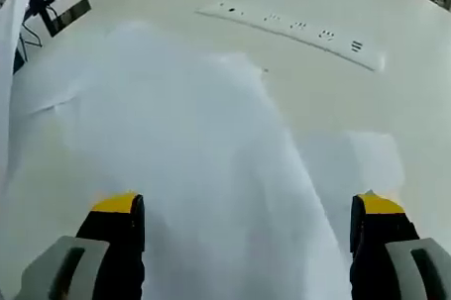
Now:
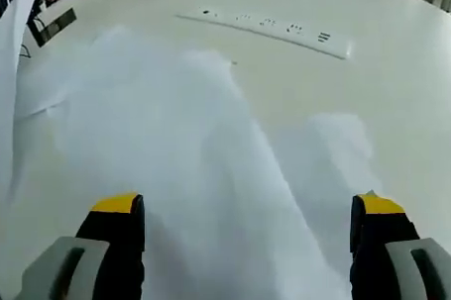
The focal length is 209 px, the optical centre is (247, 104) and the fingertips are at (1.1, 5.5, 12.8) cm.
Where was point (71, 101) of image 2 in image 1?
[83, 96]
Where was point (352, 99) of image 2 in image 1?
[384, 114]
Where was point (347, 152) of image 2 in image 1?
[377, 168]
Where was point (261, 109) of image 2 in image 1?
[292, 118]
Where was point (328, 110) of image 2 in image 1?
[360, 123]
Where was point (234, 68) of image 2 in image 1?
[265, 76]
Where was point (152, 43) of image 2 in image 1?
[171, 40]
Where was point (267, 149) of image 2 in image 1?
[298, 161]
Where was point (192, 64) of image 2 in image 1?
[216, 67]
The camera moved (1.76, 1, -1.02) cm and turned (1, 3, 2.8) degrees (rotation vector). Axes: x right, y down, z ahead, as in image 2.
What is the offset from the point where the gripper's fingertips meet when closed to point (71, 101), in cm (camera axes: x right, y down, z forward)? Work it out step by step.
In image 1: (83, 96)
Lens distortion: too large to triangulate
Estimated depth: about 20.9 cm
Right of the camera: about -23.7 cm
Down from the camera: about -0.4 cm
Offset = (right, down, depth) - fingertips = (-23.7, -0.4, 20.9) - (1.1, 5.5, 12.8) = (-24.8, -5.9, 8.1) cm
Between the fingers? no
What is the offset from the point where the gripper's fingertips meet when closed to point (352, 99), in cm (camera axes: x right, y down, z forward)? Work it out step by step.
In image 1: (384, 114)
Lens distortion: too large to triangulate
Estimated depth: about 18.7 cm
Right of the camera: about 10.3 cm
Down from the camera: about -0.5 cm
Offset = (right, down, depth) - fingertips = (10.3, -0.5, 18.7) - (1.1, 5.5, 12.8) = (9.2, -6.0, 5.9) cm
Between the fingers? no
